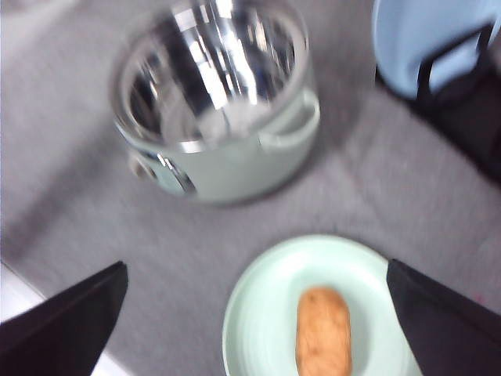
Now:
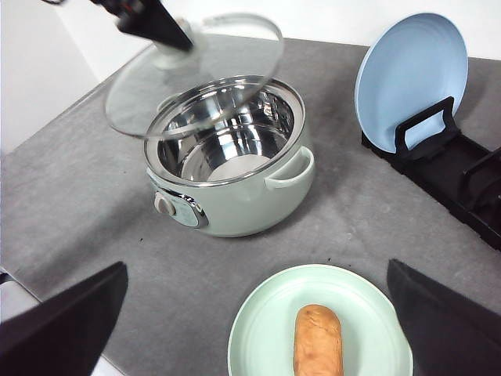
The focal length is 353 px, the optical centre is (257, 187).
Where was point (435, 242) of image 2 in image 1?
[460, 206]
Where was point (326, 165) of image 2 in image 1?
[332, 110]
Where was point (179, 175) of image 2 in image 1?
[158, 132]
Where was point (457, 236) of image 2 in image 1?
[486, 200]
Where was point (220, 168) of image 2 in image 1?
[207, 121]
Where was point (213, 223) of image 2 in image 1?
[201, 191]
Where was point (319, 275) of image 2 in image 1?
[325, 249]
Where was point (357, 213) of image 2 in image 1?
[368, 172]
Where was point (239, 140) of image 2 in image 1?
[230, 84]
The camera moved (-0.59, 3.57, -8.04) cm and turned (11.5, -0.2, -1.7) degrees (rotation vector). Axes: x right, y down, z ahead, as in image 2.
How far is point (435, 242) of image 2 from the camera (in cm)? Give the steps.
In image 1: (460, 206)
Lens distortion: small
Without the rotation = (460, 206) rotated by (-11.5, 0.2, 1.7) degrees = (467, 285)
Shift in y = 285 − 242 = 43 px
Pixels from centre = 285 − 187 = 98 px
Depth = (focal length × move down − pixels from centre × move ahead) / shift = (353 × 3.57 − 98 × (-8.04)) / 43 = (1260.21 − (-787.92)) / 43 = 2048.13 / 43 = 47.6 cm
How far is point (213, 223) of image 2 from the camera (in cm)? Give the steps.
In image 1: (201, 191)
Lens distortion: small
Without the rotation = (201, 191) rotated by (-11.5, 0.2, 1.7) degrees = (200, 261)
Shift in y = 261 − 223 = 38 px
Pixels from centre = 261 − 187 = 74 px
Depth = (focal length × move down − pixels from centre × move ahead) / shift = (353 × 3.57 − 74 × (-8.04)) / 38 = (1260.21 − (-594.96)) / 38 = 1855.17 / 38 = 48.8 cm
